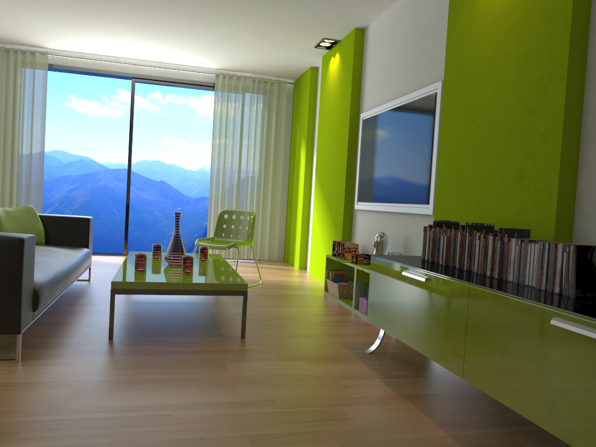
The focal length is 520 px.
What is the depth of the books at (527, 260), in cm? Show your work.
Endpoints: (531, 239), (526, 285)
Real span ≈ 19.9 cm
Span in the image = √((531 - 526)² + (285 - 239)²) = 46 px
Distance from the camera = focal length · real span / span in the image = 520 · 19.9 / 46 = 225.0 cm
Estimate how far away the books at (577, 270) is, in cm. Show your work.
Endpoints: (575, 244), (575, 296)
Real span ≈ 20.0 cm
Span in the image = 296 - 244 = 52 px
Distance from the camera = focal length · real span / span in the image = 520 · 20.0 / 52 = 200.0 cm
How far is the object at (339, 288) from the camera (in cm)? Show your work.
Endpoints: (327, 288), (353, 290)
Real span ≈ 24.3 cm
Span in the image = √((353 - 327)² + (290 - 288)²) = 26 px
Distance from the camera = focal length · real span / span in the image = 520 · 24.3 / 26 = 486.0 cm
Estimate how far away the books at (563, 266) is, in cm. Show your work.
Endpoints: (567, 243), (564, 295)
Real span ≈ 20.3 cm
Span in the image = √((567 - 564)² + (295 - 243)²) = 52 px
Distance from the camera = focal length · real span / span in the image = 520 · 20.3 / 52 = 203.0 cm
